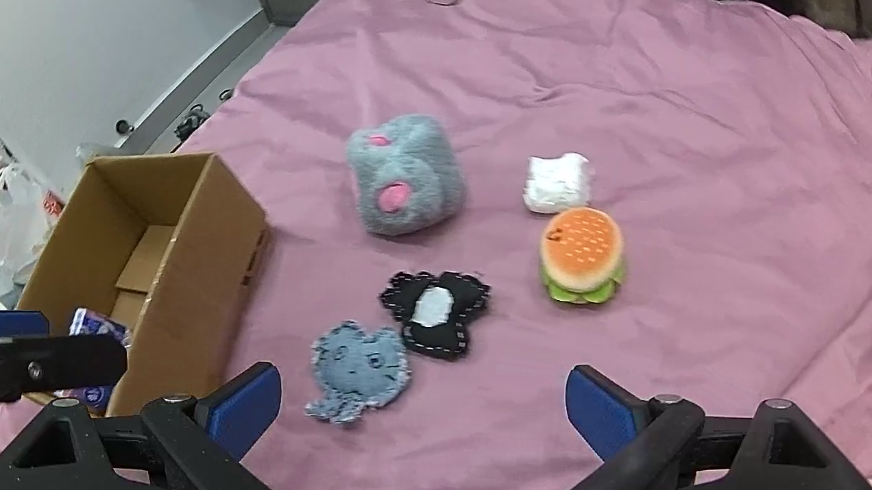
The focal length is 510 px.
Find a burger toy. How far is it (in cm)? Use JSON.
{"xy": [583, 241], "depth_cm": 28.9}
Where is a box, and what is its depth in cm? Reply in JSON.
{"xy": [191, 244], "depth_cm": 30.5}
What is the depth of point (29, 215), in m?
1.120
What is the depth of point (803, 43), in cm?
37.1
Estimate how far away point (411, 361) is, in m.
0.307
